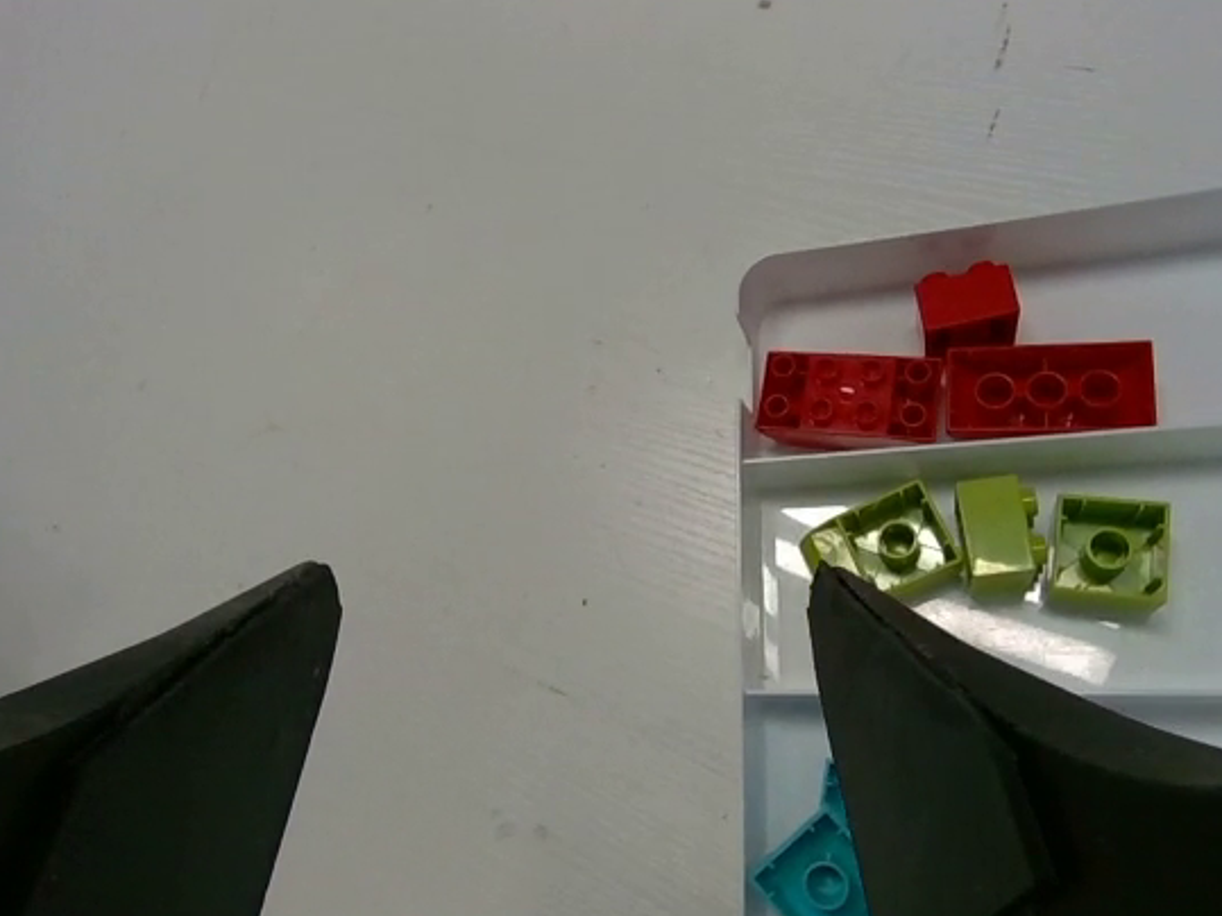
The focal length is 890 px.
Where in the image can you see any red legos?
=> x=960, y=372
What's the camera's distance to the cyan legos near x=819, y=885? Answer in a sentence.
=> The cyan legos near x=819, y=885 sits about 26.4cm away.
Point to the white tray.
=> x=747, y=567
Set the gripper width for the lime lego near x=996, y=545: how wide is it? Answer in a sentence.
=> I'd put it at 2.2cm.
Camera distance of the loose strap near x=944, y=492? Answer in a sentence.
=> I'd need a view that shows the loose strap, and this one doesn't.
